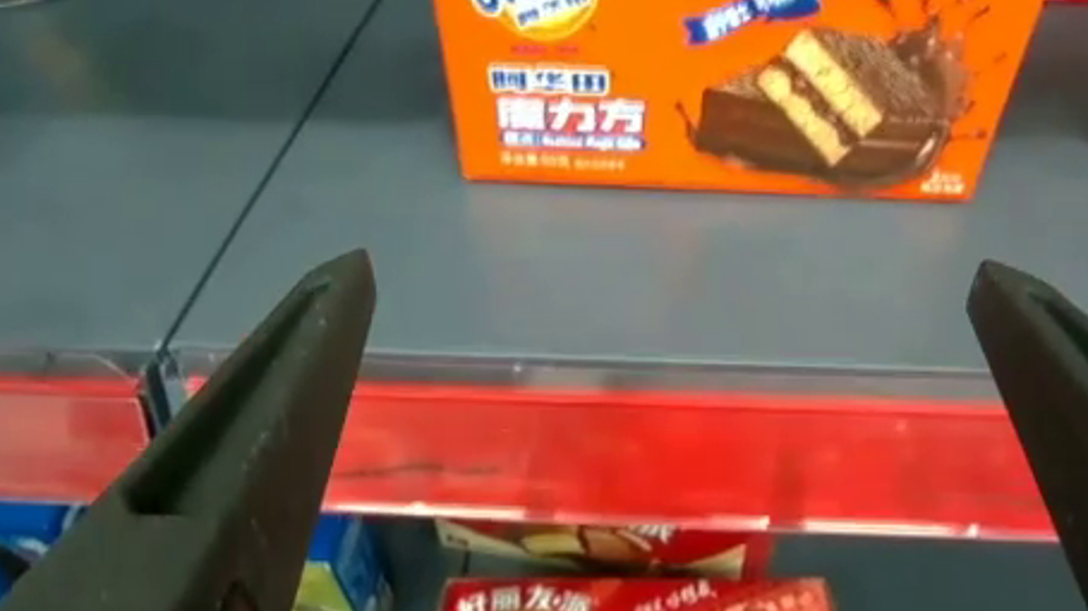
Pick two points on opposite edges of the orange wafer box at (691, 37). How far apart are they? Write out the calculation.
Physical span ≈ 18.4 cm
Edges: (442, 37), (1029, 37)
Span in the image = 1029 − 442 = 587 px
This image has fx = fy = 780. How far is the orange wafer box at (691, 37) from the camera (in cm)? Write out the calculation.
Distance = focal length × physical span / span in the image = 780 × 18.4 / 587 = 24.4 cm
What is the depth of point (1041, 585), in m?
0.642
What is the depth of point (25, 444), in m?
0.239
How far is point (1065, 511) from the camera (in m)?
0.098
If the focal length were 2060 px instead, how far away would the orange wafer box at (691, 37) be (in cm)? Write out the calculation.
Distance = focal length × physical span / span in the image = 2060 × 18.4 / 587 = 64.6 cm
